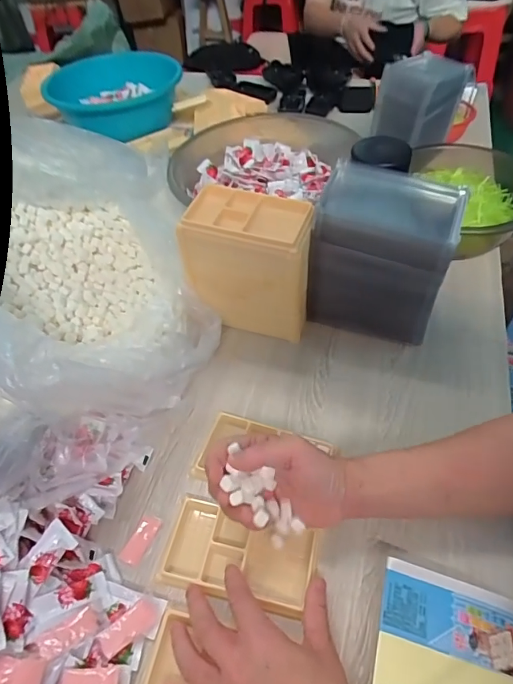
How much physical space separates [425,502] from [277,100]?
38.69 inches

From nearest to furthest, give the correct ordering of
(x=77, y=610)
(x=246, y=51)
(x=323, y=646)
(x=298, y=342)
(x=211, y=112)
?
(x=323, y=646) < (x=77, y=610) < (x=298, y=342) < (x=211, y=112) < (x=246, y=51)

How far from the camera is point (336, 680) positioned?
0.297 meters

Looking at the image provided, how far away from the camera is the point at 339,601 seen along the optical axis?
36.7 cm

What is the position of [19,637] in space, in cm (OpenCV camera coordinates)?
(-18.3, 22.9, 34.3)

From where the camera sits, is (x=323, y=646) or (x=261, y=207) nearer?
(x=323, y=646)

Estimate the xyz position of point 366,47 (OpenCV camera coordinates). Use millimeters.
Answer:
(332, -887, 1335)

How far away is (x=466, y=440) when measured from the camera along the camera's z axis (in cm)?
36.5

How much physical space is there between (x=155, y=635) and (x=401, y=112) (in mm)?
733

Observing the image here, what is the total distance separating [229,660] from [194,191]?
0.597 meters

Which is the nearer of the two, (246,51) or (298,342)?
(298,342)

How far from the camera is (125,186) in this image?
1.908ft

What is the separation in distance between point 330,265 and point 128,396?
0.255 m

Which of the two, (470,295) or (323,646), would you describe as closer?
(323,646)

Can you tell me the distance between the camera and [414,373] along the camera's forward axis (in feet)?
1.671

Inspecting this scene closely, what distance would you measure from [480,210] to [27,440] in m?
0.645

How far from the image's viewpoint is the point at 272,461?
0.343 m

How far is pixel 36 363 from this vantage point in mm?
355

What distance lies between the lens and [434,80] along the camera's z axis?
26.55 inches

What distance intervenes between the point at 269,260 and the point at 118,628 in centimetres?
35.4

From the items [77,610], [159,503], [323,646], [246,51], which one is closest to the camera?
[323,646]

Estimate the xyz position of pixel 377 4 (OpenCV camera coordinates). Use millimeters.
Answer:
(471, -1317, 1732)

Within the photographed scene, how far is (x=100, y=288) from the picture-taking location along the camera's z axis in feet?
2.014
